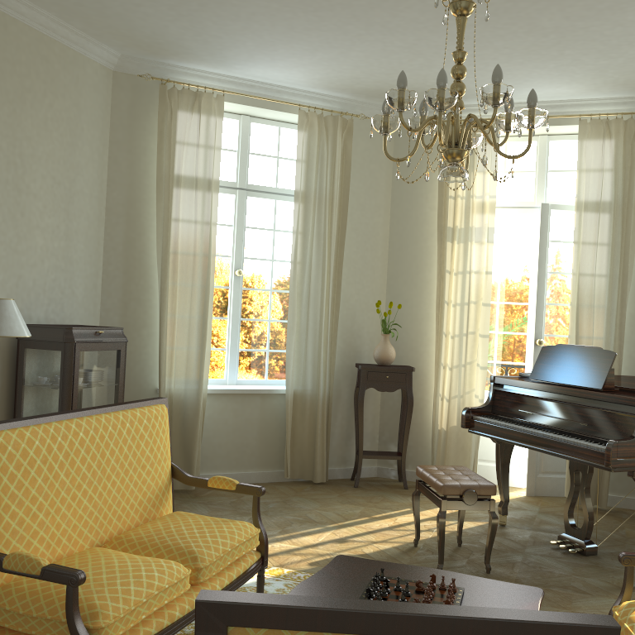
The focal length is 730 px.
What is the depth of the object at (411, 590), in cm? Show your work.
Endpoints: (366, 586), (464, 592)
True size ≈ 36.5 cm
Apparent size = sqrt((464 - 366)^2 + (592 - 586)^2) = 98 px
Distance = focal length * true size / apparent size = 730 * 36.5 / 98 = 271.9 cm
